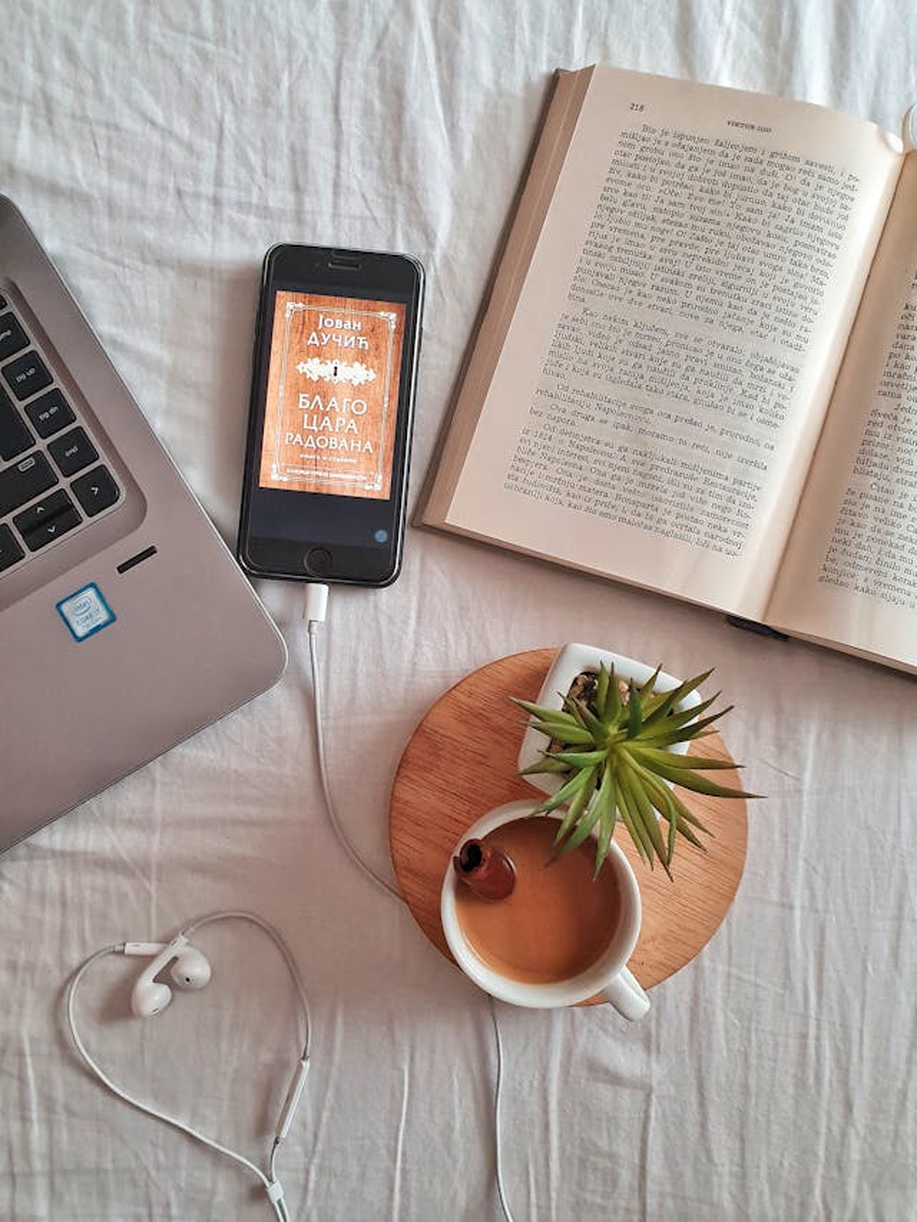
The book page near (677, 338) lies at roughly 59cm from the camera.
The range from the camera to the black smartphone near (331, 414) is 60cm.
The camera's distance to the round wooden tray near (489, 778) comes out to 58cm.
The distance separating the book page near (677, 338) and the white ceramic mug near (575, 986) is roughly 26cm.
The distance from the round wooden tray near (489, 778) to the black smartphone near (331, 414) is 16cm.
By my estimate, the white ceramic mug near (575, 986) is 54cm from the camera.
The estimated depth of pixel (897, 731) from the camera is 60cm.
